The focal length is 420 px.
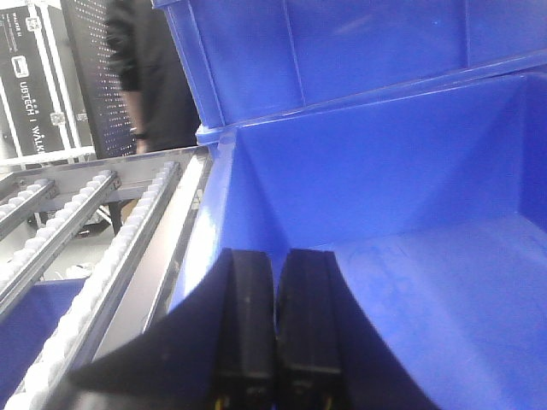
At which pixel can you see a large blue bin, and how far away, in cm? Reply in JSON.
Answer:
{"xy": [385, 170], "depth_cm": 47.9}

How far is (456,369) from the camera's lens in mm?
341

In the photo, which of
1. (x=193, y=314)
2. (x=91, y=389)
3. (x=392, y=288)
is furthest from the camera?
(x=392, y=288)

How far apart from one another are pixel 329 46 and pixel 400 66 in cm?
8.8

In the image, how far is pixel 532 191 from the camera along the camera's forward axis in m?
0.492

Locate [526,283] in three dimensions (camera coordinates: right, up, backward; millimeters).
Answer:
(254, -93, -412)

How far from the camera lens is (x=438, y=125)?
1.536 ft

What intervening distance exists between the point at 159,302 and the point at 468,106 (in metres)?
0.390

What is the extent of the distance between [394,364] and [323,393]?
0.013m

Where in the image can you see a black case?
(35, 76)

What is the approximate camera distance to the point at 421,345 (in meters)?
0.374

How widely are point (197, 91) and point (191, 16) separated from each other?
8.6 cm

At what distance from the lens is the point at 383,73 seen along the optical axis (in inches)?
19.86

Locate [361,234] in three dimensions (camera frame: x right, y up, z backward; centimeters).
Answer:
(11.4, -5.6, -49.3)

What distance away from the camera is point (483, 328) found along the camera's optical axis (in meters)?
0.373

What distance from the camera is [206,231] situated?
10.94 inches

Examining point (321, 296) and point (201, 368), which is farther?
point (321, 296)

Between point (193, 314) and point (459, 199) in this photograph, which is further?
point (459, 199)

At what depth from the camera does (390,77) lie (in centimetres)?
50.6
